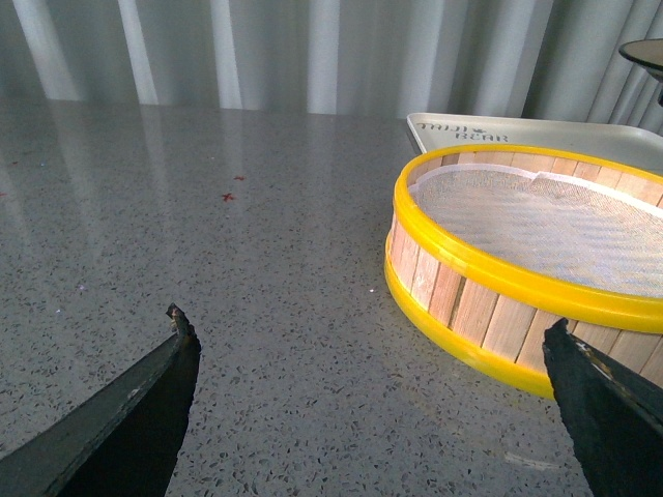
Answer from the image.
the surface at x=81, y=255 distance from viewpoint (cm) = 31.0
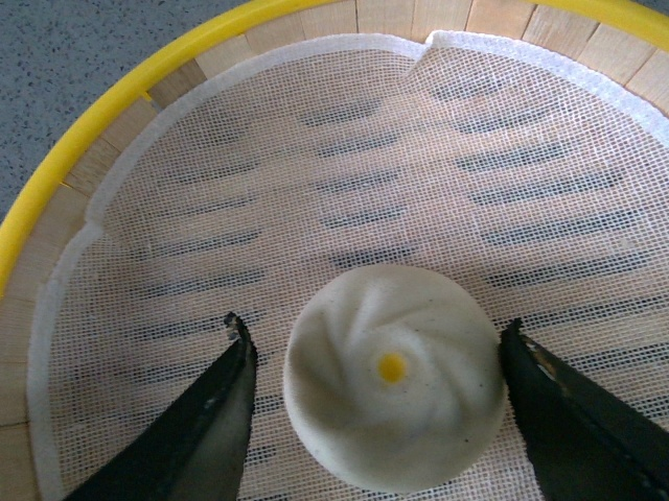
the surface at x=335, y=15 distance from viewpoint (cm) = 12.9
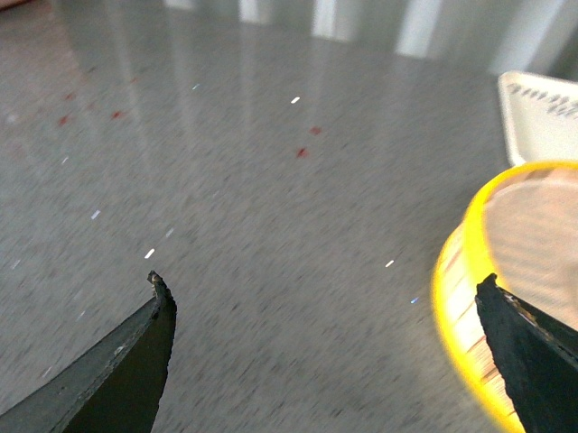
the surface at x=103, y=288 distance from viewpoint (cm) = 25.3
